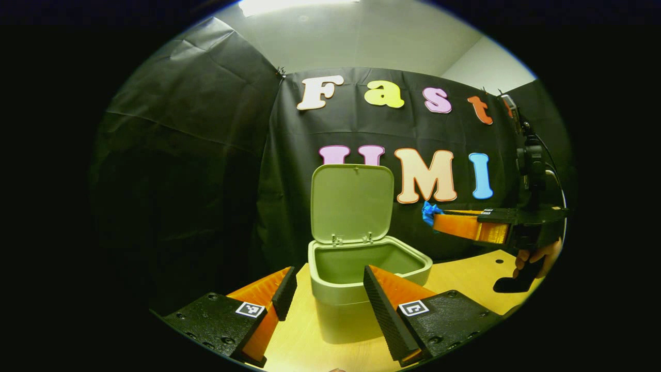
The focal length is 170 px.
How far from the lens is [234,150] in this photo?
0.600 m

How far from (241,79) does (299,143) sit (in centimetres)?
50.0

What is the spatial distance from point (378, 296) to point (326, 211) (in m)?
0.264

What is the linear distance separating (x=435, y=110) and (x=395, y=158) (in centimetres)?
44.7

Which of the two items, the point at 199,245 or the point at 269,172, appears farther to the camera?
the point at 269,172

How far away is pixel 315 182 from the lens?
1.087 ft

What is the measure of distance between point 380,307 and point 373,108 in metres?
0.911

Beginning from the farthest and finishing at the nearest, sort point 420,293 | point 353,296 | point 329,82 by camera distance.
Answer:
point 329,82
point 353,296
point 420,293

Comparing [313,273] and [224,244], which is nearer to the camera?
[313,273]

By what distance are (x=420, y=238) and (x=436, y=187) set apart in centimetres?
30.5

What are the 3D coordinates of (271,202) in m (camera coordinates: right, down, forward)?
(-0.322, 0.094, 0.844)

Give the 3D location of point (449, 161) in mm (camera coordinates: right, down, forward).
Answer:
(604, -151, 665)

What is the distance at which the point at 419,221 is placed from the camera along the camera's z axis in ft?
2.316

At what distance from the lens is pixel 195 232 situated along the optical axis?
41.1 centimetres

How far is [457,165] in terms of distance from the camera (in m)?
0.658

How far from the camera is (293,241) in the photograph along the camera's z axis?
33.98 inches

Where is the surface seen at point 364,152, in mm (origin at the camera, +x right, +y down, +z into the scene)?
(163, -188, 749)

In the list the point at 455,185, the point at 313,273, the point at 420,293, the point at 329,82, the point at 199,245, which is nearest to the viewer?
the point at 420,293

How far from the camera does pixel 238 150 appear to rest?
0.631 metres

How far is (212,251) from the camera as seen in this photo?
0.482m

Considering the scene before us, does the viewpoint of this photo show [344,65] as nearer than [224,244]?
No

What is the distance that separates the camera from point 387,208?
0.363 metres

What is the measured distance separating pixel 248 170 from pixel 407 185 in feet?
2.527
